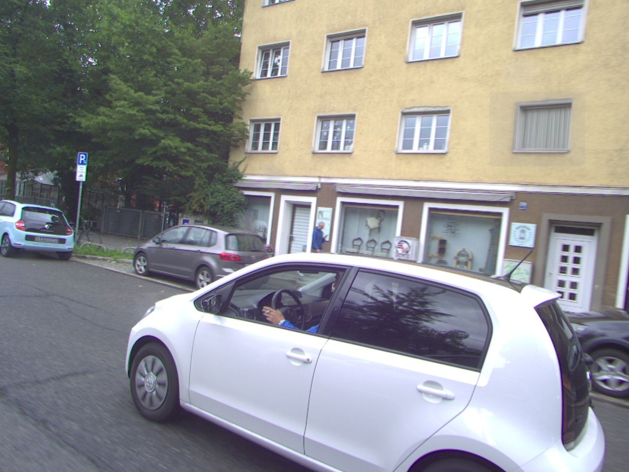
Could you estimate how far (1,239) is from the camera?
480 inches

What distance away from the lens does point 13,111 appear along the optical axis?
17675mm

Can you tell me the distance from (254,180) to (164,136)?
12.5 ft

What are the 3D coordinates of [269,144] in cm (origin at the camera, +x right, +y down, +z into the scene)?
(-187, -372, 1785)

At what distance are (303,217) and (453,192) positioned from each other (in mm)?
6418

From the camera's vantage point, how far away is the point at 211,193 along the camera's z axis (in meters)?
17.9

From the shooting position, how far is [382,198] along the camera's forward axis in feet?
48.1

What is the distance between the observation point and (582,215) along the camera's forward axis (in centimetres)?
1122

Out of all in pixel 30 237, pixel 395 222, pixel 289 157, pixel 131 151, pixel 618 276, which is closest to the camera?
pixel 618 276

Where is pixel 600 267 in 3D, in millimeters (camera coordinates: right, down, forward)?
(7813, 826, 10907)

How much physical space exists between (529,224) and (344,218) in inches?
260

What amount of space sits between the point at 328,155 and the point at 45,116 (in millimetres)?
13754

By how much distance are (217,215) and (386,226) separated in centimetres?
765

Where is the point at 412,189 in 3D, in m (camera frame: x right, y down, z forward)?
(3.32, -1.50, 13.89)

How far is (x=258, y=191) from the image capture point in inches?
702

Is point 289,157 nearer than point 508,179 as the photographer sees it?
No

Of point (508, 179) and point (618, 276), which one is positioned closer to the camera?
point (618, 276)

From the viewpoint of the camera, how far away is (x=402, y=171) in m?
14.3

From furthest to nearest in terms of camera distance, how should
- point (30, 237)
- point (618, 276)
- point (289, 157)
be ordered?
point (289, 157) > point (30, 237) > point (618, 276)

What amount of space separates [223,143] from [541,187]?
12708 mm

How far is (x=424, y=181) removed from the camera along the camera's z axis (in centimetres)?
1376

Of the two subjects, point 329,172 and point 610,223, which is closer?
point 610,223

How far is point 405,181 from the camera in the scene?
46.4 feet
